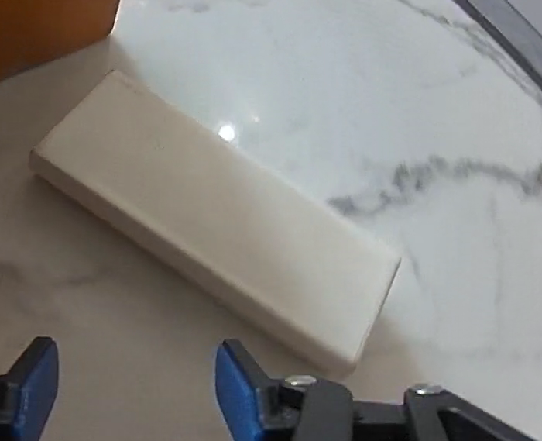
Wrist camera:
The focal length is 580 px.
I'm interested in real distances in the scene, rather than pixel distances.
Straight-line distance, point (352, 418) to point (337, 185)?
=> 22.2 cm
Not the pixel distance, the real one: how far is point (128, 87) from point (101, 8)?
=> 6.4 cm
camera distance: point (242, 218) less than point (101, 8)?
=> yes
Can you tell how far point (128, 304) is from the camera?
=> 23.2 cm
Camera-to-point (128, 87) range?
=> 24.8 cm
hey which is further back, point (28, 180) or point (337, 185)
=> point (337, 185)
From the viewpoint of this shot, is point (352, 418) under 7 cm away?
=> no
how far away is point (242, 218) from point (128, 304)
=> 5.8 cm
